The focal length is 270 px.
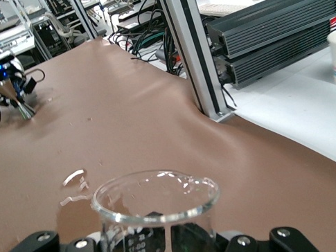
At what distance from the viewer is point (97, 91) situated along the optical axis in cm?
79.7

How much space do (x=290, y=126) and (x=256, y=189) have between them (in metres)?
0.140

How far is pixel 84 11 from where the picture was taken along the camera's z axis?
54.37 inches

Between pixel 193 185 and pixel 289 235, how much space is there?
87mm

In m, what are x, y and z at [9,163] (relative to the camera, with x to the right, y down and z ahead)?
(-0.354, 0.084, 0.625)

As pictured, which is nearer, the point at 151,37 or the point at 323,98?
the point at 323,98

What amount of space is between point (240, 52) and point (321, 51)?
19.7 cm

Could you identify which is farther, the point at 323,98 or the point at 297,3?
the point at 297,3

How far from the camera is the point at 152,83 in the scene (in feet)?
2.312

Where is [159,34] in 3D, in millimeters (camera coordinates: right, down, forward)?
(-31, -350, 1015)

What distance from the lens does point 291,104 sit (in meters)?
0.452

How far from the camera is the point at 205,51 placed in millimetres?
415

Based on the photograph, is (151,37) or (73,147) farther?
(151,37)

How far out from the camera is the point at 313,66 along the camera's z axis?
0.521 m

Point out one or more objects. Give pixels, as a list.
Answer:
- glass beaker (145, 224)

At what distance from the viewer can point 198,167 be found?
1.303 ft

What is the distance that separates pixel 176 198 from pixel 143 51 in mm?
904

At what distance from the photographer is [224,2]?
3.844 feet
